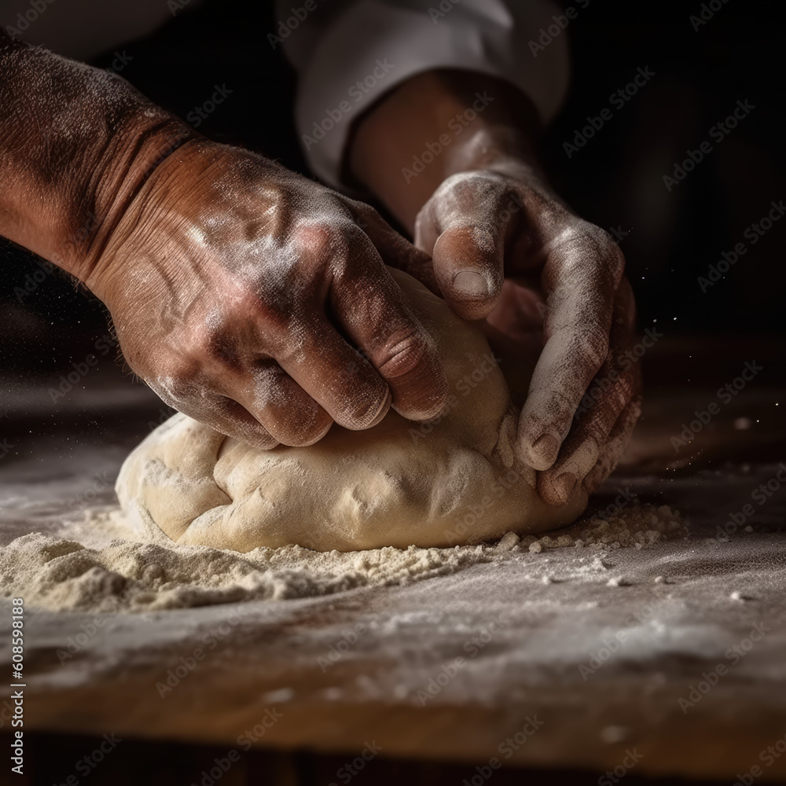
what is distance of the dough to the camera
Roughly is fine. 19 inches
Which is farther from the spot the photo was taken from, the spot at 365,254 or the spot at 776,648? the spot at 365,254
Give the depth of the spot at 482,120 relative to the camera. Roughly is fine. 27 inches
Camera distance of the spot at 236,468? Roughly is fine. 20 inches
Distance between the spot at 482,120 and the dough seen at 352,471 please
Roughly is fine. 11 inches
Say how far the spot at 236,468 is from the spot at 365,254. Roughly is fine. 4 inches
